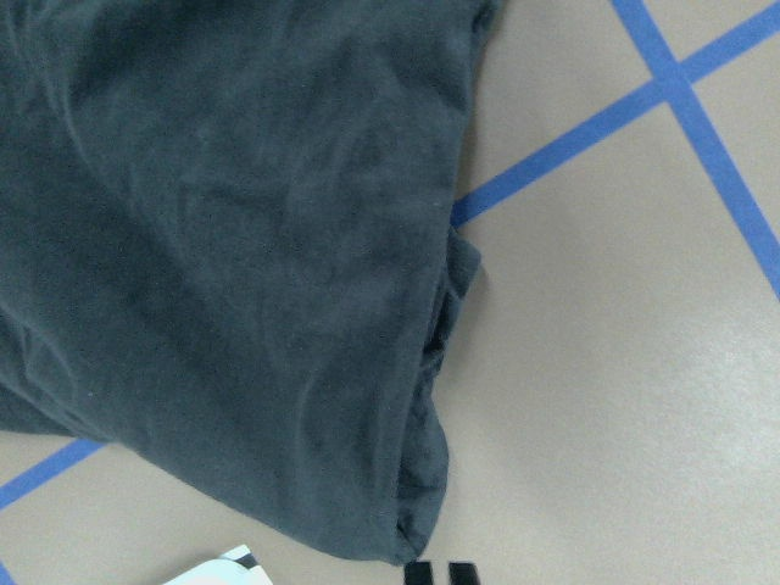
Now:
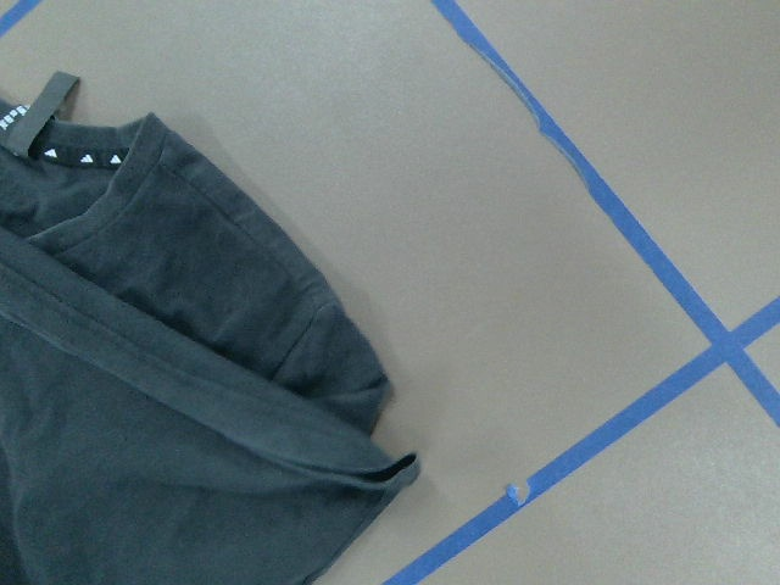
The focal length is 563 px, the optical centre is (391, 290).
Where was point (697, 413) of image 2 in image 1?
[619, 164]
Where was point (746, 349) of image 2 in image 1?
[694, 84]
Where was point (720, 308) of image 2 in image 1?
[671, 31]
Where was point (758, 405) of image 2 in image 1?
[695, 158]
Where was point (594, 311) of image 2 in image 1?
[512, 25]
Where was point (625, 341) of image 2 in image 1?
[546, 68]
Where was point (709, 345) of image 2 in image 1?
[650, 78]
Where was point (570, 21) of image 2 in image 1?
out of view
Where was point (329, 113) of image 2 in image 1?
out of view
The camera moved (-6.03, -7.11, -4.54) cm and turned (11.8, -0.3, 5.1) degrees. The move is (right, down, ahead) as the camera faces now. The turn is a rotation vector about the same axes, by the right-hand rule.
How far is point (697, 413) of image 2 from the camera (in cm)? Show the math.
Same point in image 1: (619, 164)
Lens distortion: small
With the camera's turn undone = (619, 164) rotated by (-11.8, 0.3, -5.1) degrees = (609, 262)
Shift in y = 262 - 413 = -151 px
Pixels from centre = 262 - 290 = -28 px
Depth = (focal length * move down - pixels from centre * move ahead) / shift = (563 * (-7.11) - (-28) * (-4.54)) / (-151) = (-4002.93 - 127.12) / (-151) = -4130.05 / (-151) = 27.4 cm
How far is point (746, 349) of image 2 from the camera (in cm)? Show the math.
Same point in image 1: (694, 84)
Lens distortion: small
With the camera's turn undone = (694, 84) rotated by (-11.8, 0.3, -5.1) degrees = (667, 183)
Shift in y = 183 - 349 = -166 px
Pixels from centre = 183 - 290 = -107 px
Depth = (focal length * move down - pixels from centre * move ahead) / shift = (563 * (-7.11) - (-107) * (-4.54)) / (-166) = (-4002.93 - 485.78) / (-166) = -4488.71 / (-166) = 27.0 cm
